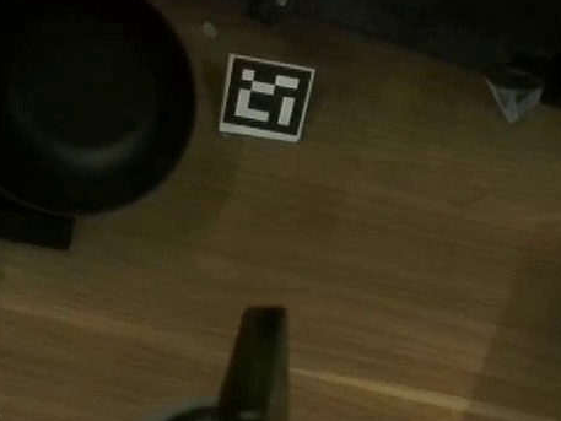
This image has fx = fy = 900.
Input: depth from camera for point column 211, row 227
[A] 115.3 cm [B] 48.8 cm [C] 75.0 cm
Output: [C]
Input: depth from camera for point column 203, row 57
[A] 70.0 cm [B] 38.2 cm [C] 20.8 cm
Output: [A]
Input: depth from camera for point column 538, row 177
[A] 75.1 cm [B] 25.0 cm [C] 43.3 cm [D] 130.3 cm
Output: [A]
Input: depth from camera for point column 480, row 193
[A] 154.9 cm [B] 319.0 cm [C] 656.8 cm [D] 75.2 cm
Output: [D]
Input: depth from camera for point column 122, row 81
[A] 38.9 cm [B] 69.8 cm
Output: [B]
Input: depth from camera for point column 362, row 138
[A] 50.3 cm [B] 34.5 cm [C] 23.6 cm [D] 73.5 cm
Output: [D]
Input: Say whether point column 82, row 399 is located less than 36 cm from the camera that shot this.
[A] Yes [B] No
Output: [B]
Input: Any idea how far point column 203, row 57 is from point column 122, row 81?
[A] 33.0 cm [B] 19.1 cm [C] 6.4 cm [D] 11.0 cm
Output: [C]
